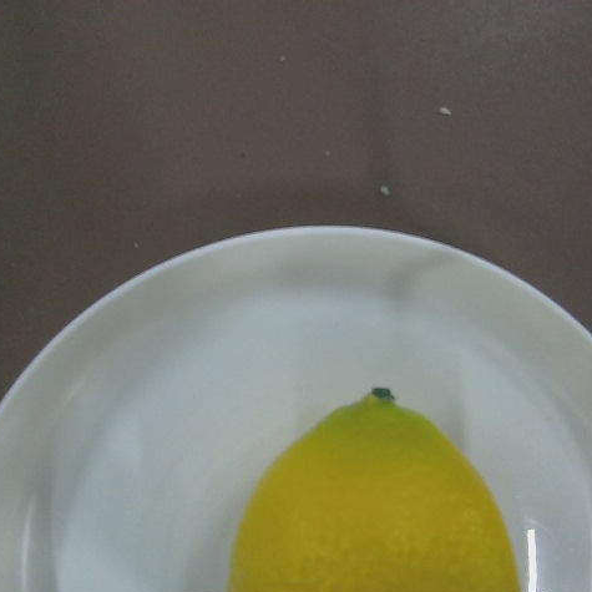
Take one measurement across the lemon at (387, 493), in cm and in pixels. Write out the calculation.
True size ~ 5.9 cm
Opposite edges: (253, 493), (490, 493)
Apparent size = 490 - 253 = 237 px
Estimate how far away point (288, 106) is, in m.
0.16
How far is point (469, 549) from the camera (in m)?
0.13
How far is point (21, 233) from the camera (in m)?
0.15
